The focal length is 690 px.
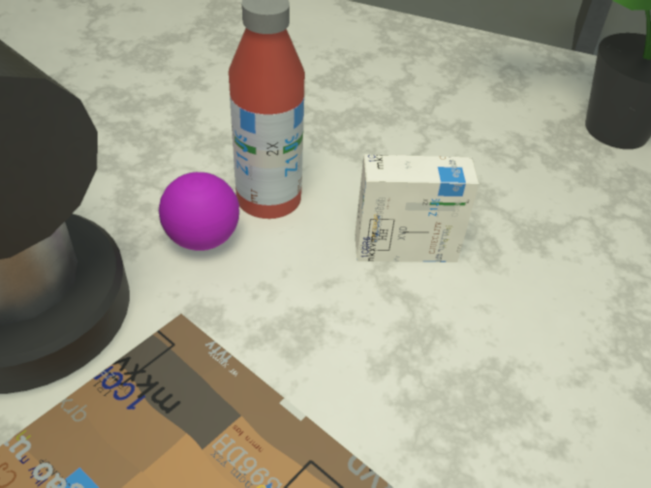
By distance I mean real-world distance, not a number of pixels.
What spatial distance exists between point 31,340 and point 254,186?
0.19 meters

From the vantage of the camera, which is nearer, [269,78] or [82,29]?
[269,78]

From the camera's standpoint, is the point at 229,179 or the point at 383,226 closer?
the point at 383,226

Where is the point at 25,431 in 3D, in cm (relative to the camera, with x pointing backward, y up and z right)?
(-40.6, -10.8, -17.3)

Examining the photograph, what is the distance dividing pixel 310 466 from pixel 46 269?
19.0 cm

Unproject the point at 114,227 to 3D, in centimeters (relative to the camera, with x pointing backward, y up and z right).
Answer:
(-52.3, 1.3, -15.7)

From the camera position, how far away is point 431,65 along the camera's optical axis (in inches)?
27.73

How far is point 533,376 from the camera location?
446 mm

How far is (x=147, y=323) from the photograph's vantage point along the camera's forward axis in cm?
46.3

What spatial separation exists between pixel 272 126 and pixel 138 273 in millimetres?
141

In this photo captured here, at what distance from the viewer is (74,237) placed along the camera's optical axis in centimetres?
46.6

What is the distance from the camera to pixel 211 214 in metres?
0.47

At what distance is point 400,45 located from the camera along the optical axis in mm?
729

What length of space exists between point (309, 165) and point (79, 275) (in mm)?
218

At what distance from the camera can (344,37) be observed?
0.73 metres

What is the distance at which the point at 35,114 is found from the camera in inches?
12.83

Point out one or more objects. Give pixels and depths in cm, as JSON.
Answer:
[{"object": "bottle", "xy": [266, 112], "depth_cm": 46.4}, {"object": "box", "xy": [414, 207], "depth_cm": 47.0}, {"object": "ball", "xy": [199, 211], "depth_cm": 47.0}]

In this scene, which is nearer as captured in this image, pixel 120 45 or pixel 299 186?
pixel 299 186
